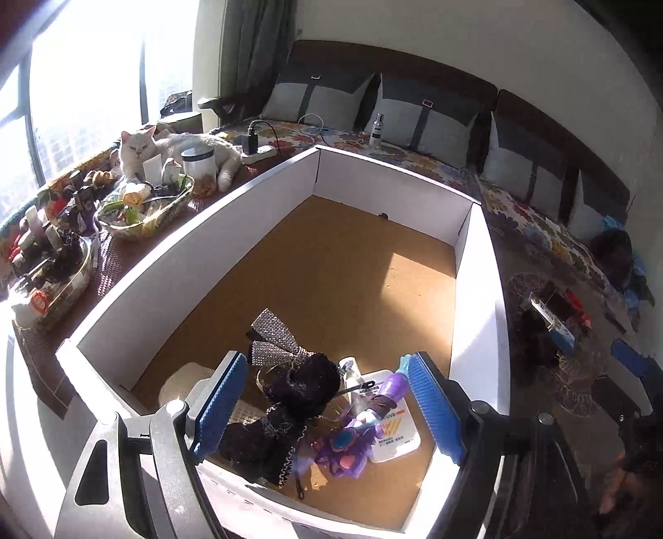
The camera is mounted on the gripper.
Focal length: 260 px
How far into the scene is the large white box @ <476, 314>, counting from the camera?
23.6 cm
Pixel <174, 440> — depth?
5.4 cm
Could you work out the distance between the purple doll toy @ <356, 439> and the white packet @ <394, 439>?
4.4 cm
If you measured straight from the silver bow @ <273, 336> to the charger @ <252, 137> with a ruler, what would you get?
72.2 cm
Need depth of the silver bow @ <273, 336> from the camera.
20.3 cm
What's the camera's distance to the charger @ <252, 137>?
68.0 cm
